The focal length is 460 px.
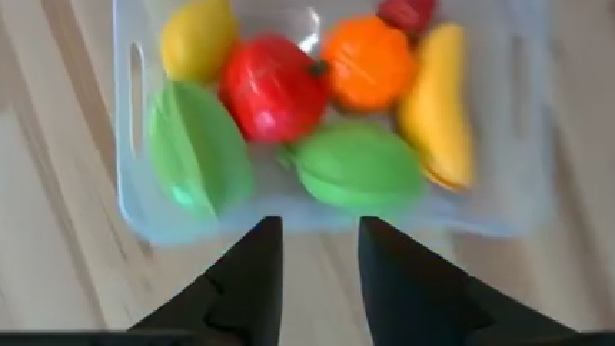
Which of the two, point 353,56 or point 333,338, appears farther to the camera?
point 333,338

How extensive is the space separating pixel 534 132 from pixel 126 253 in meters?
0.260

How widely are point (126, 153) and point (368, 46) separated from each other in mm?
154

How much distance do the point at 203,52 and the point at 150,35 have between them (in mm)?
46

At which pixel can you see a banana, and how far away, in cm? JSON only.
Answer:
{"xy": [444, 106], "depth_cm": 24.9}

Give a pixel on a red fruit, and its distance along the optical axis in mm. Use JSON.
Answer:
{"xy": [272, 90], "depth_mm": 233}

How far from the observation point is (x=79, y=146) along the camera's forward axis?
0.272 meters

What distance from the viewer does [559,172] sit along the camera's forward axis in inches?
11.39

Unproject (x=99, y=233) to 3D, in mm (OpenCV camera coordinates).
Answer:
(-127, 37, 278)

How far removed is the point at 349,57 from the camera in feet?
0.796

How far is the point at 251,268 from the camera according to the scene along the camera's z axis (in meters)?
0.078

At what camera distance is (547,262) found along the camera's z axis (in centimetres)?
29.3

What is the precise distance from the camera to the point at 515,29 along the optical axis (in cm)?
28.3

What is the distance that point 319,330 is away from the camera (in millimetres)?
289

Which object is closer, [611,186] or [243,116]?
[243,116]

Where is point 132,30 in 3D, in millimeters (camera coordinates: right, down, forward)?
(-104, -85, 268)

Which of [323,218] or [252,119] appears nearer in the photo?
[252,119]

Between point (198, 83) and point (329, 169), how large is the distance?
84 mm

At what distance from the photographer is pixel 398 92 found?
251 mm
